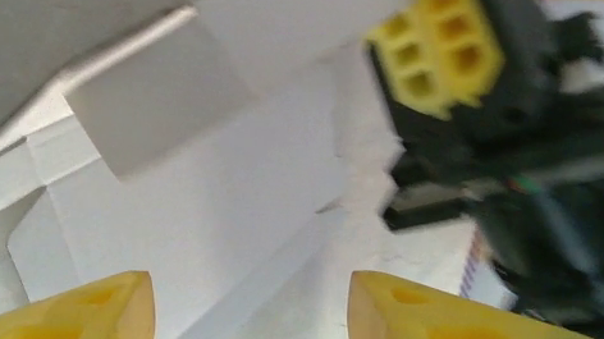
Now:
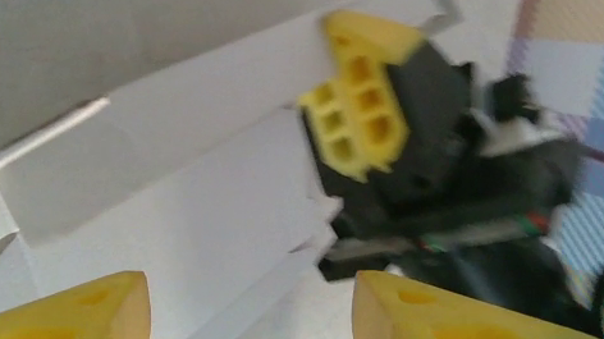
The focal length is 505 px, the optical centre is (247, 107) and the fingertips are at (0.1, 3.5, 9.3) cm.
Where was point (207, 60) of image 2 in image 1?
out of view
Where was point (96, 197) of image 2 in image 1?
[188, 116]
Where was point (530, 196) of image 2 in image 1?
out of view
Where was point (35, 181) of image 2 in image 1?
[115, 102]
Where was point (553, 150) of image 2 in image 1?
out of view
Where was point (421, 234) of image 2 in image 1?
[512, 173]
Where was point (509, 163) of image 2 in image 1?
out of view
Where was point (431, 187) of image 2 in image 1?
[527, 121]
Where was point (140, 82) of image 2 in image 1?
out of view
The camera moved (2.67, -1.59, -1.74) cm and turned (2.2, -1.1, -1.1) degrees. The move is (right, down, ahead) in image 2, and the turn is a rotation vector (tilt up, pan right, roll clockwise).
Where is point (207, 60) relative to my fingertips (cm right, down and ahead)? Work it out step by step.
Match in image 1: out of view, so can't triangulate
Depth ~ 15.6 cm
Right of the camera = (x - centre x) * depth / focal length = (207 - 247) * 15.6 / 505 = -1.2 cm
Down from the camera = (y - centre y) * depth / focal length = (60 - 107) * 15.6 / 505 = -1.5 cm
From the fingertips = (right, down, depth) - fingertips = (-1.2, -1.5, 15.6) - (0.1, 3.5, 9.3) = (-1.3, -5.0, 6.3) cm
Between the fingers? no
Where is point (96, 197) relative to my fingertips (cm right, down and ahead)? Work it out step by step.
Match in image 1: (188, 116)
Lens distortion: small
Corrected for the turn = (188, 116) rotated by (-2.2, 1.1, 1.1) degrees = (197, 134)
Parallax in x = 197 - 96 = 101 px
Pixels from centre = 197 - 247 = -50 px
Depth = (focal length * move right - pixels from centre * move ahead) / parallax = (505 * 2.67 - (-50) * (-1.74)) / 101 = (1348.35 - 87) / 101 = 1261.35 / 101 = 12.5 cm
Right of the camera = (x - centre x) * depth / focal length = (96 - 247) * 12.5 / 505 = -3.7 cm
Down from the camera = (y - centre y) * depth / focal length = (197 - 107) * 12.5 / 505 = 2.2 cm
From the fingertips = (right, down, depth) - fingertips = (-3.7, 2.2, 12.5) - (0.1, 3.5, 9.3) = (-3.8, -1.3, 3.2) cm
Between the fingers? no
